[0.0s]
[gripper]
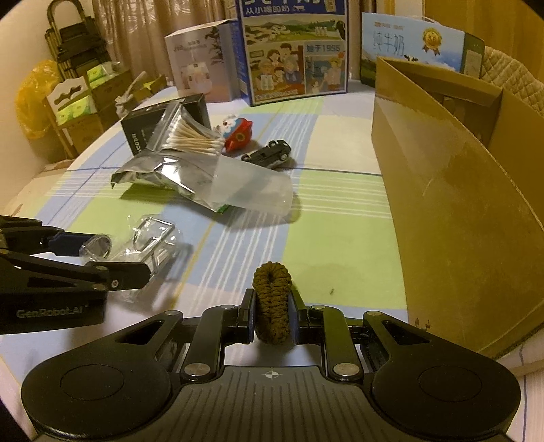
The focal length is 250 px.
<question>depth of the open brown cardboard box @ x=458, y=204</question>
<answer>Around 9.6 centimetres.</answer>
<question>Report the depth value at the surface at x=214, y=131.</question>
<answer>Around 31.4 centimetres.</answer>
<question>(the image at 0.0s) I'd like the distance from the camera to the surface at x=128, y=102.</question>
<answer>The camera is 95.9 centimetres from the surface at x=128, y=102.</answer>
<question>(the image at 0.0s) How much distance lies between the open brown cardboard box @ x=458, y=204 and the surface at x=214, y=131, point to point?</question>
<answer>Just about 30.0 centimetres.</answer>
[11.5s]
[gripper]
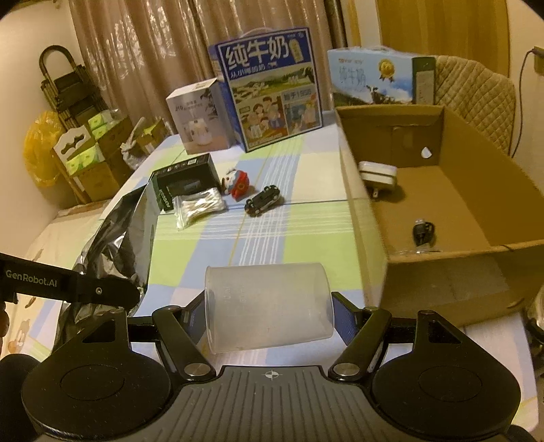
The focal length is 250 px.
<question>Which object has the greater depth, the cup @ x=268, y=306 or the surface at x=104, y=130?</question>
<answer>The surface at x=104, y=130.</answer>
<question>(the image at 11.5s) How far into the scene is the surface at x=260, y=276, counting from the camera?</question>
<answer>Roughly 13.4 centimetres from the viewpoint.</answer>
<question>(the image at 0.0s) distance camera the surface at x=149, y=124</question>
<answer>Somewhere near 31.0 centimetres.</answer>
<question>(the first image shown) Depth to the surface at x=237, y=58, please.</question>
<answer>It's 41.9 centimetres away.</answer>
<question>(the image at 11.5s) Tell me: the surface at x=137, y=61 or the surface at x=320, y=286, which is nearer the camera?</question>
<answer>The surface at x=320, y=286 is nearer the lens.</answer>
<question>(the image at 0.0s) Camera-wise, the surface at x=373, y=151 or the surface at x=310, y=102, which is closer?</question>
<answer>It looks like the surface at x=373, y=151 is nearer.</answer>
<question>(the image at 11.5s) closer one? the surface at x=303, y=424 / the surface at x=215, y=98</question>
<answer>The surface at x=303, y=424 is nearer the lens.</answer>
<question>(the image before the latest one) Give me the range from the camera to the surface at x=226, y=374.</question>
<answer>That's 5.5 centimetres.</answer>
